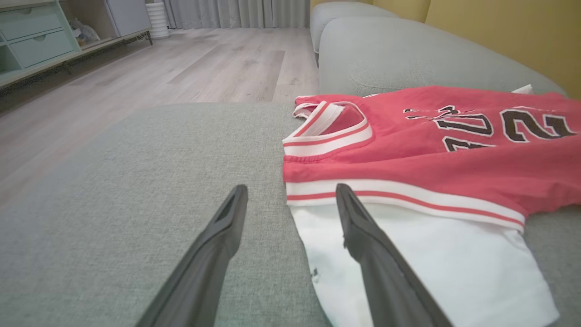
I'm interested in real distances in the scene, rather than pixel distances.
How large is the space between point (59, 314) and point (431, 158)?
0.260 m

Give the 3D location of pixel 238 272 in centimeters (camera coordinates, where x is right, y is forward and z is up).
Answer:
(-3.2, 13.3, -6.0)

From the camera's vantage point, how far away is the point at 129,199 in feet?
0.614

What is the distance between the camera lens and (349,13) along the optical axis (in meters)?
1.416

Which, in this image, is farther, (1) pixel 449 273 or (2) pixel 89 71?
(2) pixel 89 71

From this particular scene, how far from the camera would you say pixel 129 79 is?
149.1 centimetres

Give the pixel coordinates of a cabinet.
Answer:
[31, 36]

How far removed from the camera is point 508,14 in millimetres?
716

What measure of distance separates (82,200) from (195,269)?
20.2 cm

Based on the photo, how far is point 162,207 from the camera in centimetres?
17.7

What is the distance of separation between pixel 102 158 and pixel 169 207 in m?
0.141

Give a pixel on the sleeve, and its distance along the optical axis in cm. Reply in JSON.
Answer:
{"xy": [436, 259], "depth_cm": 12.7}

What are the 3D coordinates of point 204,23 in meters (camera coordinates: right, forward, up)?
(-1.225, 3.043, 2.107)

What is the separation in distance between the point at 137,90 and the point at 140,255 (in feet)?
5.179

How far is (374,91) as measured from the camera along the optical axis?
491mm

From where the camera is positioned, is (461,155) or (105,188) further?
(105,188)

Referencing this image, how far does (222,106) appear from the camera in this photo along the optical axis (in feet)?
1.114

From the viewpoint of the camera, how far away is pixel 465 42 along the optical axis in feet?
2.369

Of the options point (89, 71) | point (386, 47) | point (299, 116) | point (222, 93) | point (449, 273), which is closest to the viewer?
point (449, 273)
